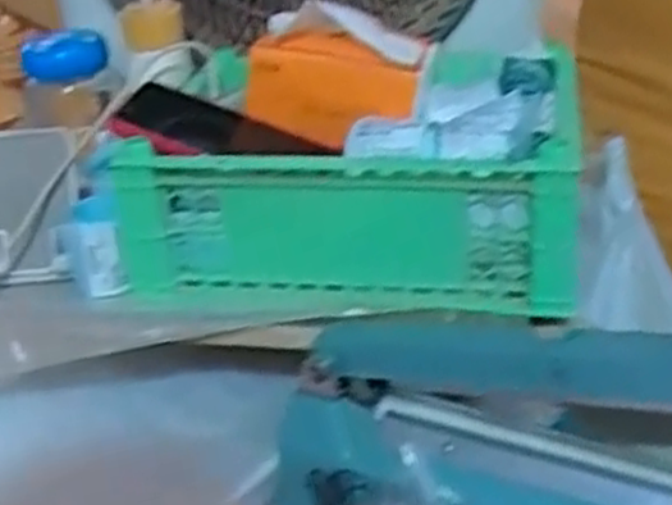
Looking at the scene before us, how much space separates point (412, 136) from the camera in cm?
60.0

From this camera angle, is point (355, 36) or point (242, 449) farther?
point (355, 36)

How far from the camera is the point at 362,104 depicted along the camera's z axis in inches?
26.25

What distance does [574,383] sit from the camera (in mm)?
485

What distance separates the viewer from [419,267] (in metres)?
0.605

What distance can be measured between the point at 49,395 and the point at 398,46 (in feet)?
1.176

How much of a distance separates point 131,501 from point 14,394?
0.154 meters

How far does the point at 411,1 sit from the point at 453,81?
0.338 feet

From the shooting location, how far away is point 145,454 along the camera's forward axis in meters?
0.640

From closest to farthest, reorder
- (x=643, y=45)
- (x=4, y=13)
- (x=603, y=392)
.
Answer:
(x=603, y=392) → (x=643, y=45) → (x=4, y=13)

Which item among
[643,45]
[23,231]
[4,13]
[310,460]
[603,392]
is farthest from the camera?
[4,13]

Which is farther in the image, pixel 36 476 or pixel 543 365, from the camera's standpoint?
pixel 36 476

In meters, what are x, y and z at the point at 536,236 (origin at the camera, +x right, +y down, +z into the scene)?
(0.119, -0.010, 0.572)

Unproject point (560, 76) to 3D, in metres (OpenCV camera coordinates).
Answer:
(0.151, -0.119, 0.644)

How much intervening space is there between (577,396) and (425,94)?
27.8 cm

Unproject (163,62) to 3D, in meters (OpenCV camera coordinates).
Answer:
(-0.129, -0.142, 0.714)

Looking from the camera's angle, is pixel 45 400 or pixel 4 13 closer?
pixel 45 400

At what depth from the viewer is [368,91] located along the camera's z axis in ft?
2.160

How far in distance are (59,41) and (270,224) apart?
0.781ft

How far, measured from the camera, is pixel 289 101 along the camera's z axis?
673 millimetres

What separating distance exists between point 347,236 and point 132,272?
0.145 metres

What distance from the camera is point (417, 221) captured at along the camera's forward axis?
0.592m

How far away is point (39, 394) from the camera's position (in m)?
0.701
